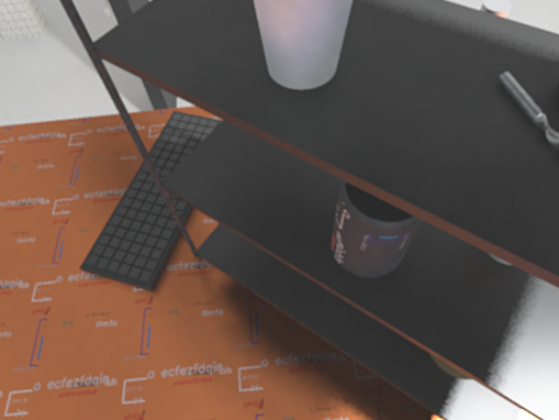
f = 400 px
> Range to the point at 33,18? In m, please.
about 2.337 meters
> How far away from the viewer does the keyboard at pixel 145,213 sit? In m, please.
about 0.670 meters
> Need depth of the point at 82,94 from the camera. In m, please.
about 2.155 meters
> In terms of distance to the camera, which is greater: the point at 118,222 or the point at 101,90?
the point at 101,90
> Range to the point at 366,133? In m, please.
about 0.254 meters
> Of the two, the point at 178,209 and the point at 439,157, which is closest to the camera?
the point at 439,157
